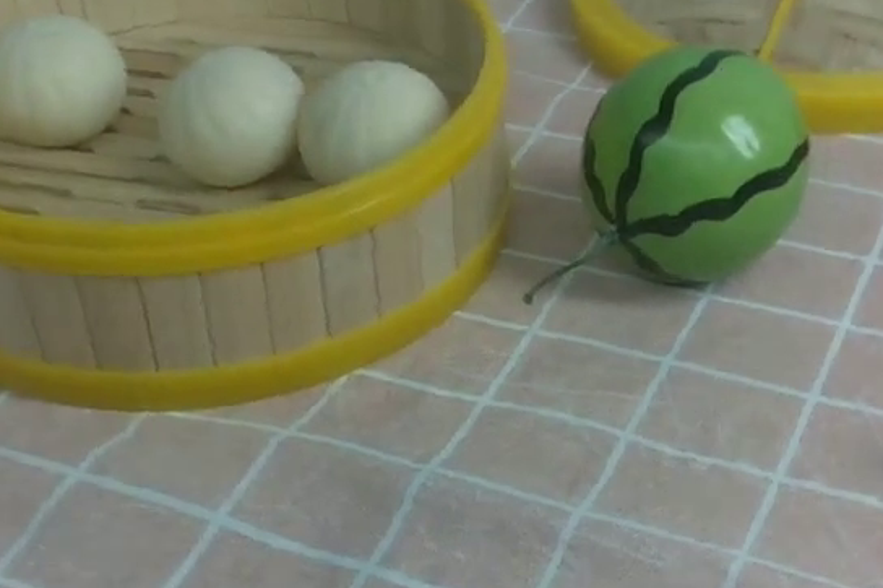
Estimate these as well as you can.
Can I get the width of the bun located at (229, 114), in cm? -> 4.9 centimeters
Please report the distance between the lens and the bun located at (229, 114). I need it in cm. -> 49.1 centimeters
